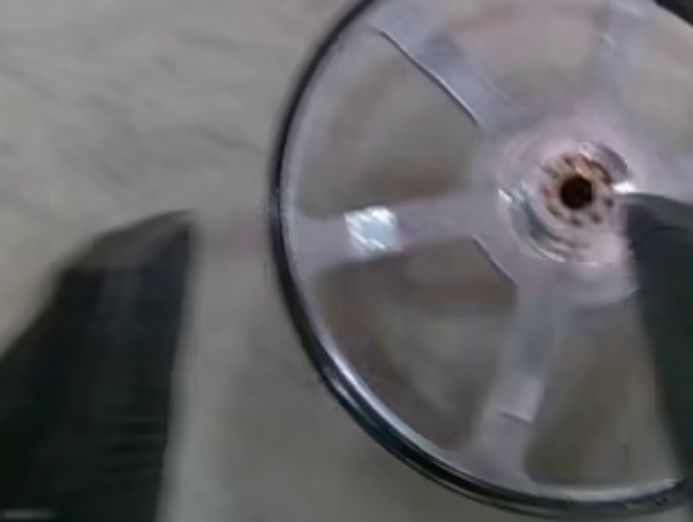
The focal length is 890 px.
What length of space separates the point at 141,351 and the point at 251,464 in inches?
1.48

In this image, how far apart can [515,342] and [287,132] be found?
0.136ft

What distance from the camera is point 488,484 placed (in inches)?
4.48

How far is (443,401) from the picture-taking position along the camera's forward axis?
4.70 inches

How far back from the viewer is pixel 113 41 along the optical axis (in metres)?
0.14

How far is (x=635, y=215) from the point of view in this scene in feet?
0.32

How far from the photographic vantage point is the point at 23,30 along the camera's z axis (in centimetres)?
14.4

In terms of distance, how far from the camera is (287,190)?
0.393 ft

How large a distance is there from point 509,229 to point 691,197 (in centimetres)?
2.6

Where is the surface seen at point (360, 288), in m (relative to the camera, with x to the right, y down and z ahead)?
(0.002, 0.004, 0.124)

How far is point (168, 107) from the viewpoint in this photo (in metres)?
0.14

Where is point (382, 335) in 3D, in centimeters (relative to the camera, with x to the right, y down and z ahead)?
(0.5, 1.0, 12.1)

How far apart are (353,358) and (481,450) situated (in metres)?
0.02

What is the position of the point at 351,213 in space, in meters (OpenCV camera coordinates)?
(0.001, -0.007, 0.126)

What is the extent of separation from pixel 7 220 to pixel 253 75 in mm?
44

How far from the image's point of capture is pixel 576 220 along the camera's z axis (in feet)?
0.39

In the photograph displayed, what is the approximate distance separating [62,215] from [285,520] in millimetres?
54

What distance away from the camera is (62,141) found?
0.446ft
